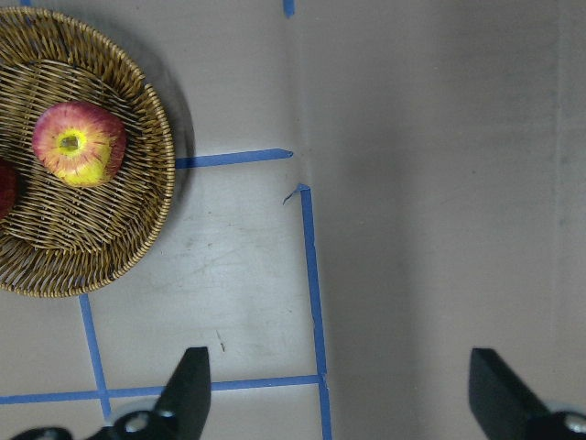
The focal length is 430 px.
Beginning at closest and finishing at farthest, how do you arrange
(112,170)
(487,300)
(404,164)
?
(112,170)
(404,164)
(487,300)

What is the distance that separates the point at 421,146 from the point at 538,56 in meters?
0.127

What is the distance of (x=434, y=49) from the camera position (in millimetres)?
378

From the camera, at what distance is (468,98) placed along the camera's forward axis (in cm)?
38.6

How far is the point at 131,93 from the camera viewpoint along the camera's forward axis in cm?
38.0

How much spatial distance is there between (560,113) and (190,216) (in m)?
0.357

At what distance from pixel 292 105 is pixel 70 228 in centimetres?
24.6

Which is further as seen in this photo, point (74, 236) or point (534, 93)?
point (74, 236)

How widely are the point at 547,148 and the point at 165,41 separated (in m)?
0.361

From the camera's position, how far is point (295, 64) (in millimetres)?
383

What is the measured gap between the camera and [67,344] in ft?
1.467

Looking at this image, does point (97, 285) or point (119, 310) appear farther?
point (119, 310)

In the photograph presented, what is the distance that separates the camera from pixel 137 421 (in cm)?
10.0

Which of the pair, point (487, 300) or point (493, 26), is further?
point (487, 300)

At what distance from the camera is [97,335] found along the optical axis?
445 mm

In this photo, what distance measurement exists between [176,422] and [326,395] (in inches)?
14.92

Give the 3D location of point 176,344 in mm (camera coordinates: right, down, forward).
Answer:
(-130, 129, 444)

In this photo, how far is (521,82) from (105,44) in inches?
14.24

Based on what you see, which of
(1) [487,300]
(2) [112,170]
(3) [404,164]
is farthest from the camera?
(1) [487,300]

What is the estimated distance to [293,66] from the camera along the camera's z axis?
384 mm

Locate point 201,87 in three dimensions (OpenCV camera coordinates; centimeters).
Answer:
(-9.0, -12.1, 38.9)

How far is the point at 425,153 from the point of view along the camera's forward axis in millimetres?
398

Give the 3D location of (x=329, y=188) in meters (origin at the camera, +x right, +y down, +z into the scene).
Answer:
(0.027, -0.030, 0.407)
